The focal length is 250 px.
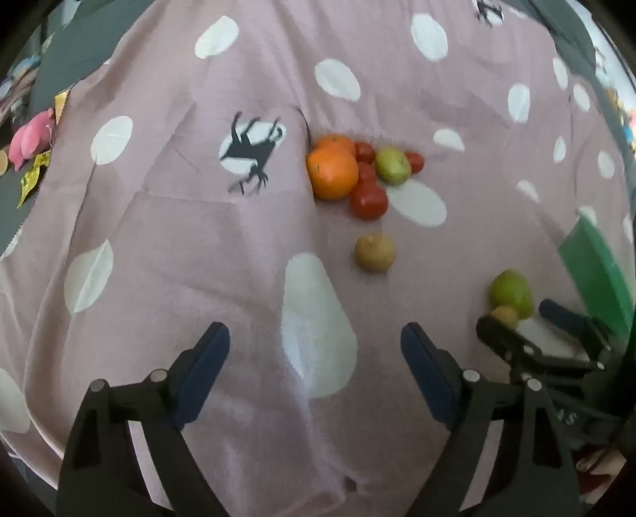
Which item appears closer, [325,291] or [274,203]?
[325,291]

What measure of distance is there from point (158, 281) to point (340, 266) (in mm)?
124

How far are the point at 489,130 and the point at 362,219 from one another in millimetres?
324

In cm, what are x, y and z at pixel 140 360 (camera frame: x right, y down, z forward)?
(-10.4, 5.8, 10.5)

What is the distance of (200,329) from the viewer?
0.125 metres

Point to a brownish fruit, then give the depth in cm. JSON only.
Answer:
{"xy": [375, 252], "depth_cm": 15.5}

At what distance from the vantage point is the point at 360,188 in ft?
0.612

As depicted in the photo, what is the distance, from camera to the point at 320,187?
185 mm

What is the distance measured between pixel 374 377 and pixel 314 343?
4.7 centimetres

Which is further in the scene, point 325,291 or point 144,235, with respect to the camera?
point 144,235

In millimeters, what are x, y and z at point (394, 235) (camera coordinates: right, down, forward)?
(61, -20, 191)

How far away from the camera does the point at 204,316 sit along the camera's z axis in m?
0.129

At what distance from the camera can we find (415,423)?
0.355ft

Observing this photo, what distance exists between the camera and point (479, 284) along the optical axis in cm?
17.5

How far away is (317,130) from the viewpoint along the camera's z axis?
22.7cm

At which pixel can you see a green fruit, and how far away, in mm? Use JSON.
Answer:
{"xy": [392, 166], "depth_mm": 218}

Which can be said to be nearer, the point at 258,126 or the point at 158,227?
the point at 158,227

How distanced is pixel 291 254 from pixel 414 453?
13.4 centimetres

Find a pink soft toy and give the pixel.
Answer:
(30, 139)

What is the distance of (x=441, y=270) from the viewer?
177 millimetres
